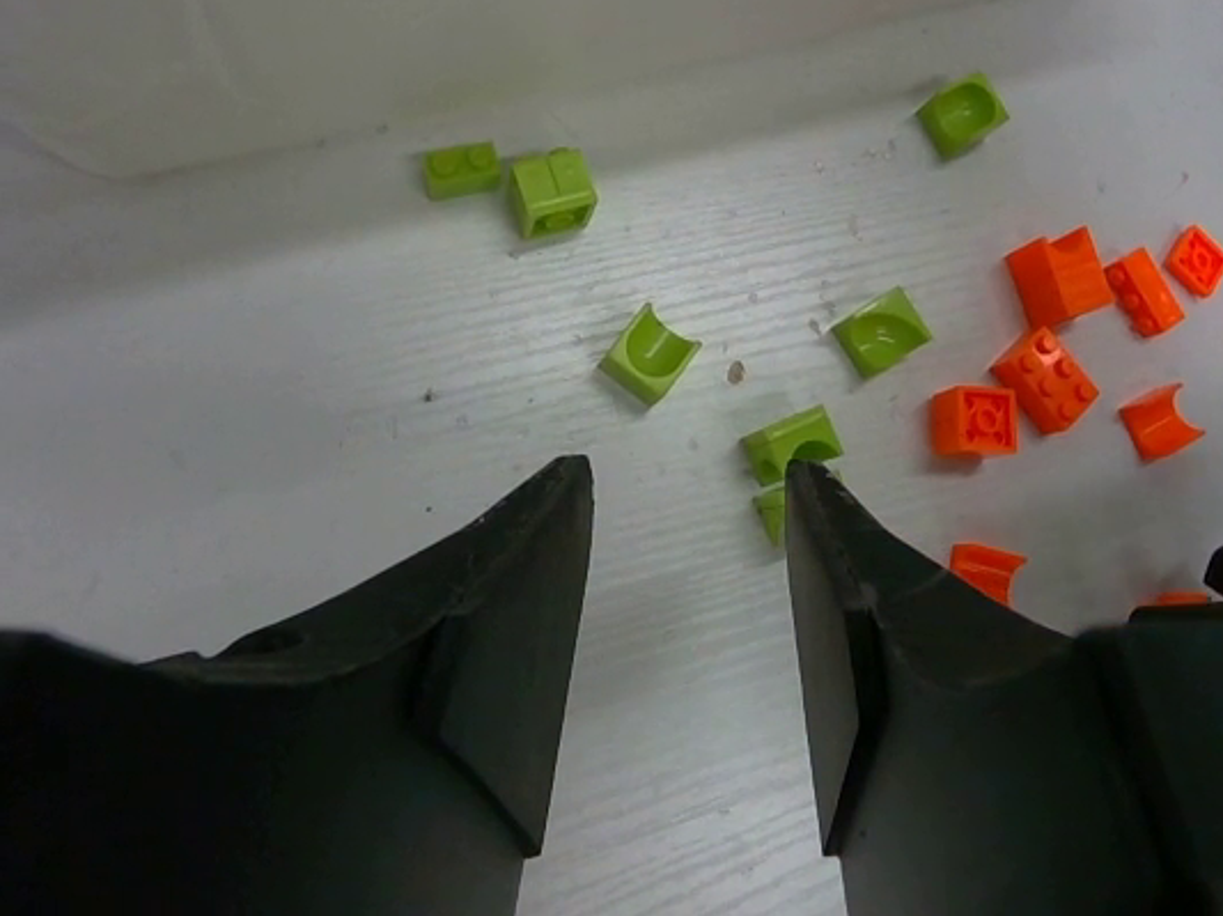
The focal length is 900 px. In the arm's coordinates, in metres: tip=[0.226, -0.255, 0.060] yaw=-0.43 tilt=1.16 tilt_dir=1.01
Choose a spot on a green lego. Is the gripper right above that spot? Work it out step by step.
Green lego: pixel (792, 439)
Spot straight below the gripper: (634, 513)
Offset right in the image: about 0.033 m
Offset up in the image: about 0.015 m
Image right, in the arm's axes = (cos(yaw), sin(yaw)) = (cos(-0.43), sin(-0.43)) = (0.909, -0.417)
Image up, in the arm's axes = (-sin(yaw), cos(yaw)) = (0.417, 0.909)
Move = offset right * image right + offset up * image up = 0.033 * (0.909, -0.417) + 0.015 * (0.417, 0.909) = (0.036, 0.000) m
Goal = tip + move = (0.226, -0.255) + (0.036, 0.000) = (0.262, -0.255) m
Distance to move = sqrt(0.036^2 + 0.000^2) = 0.036 m
Lined up (within 0.02 m)? 0.036 >= 0.02, so no
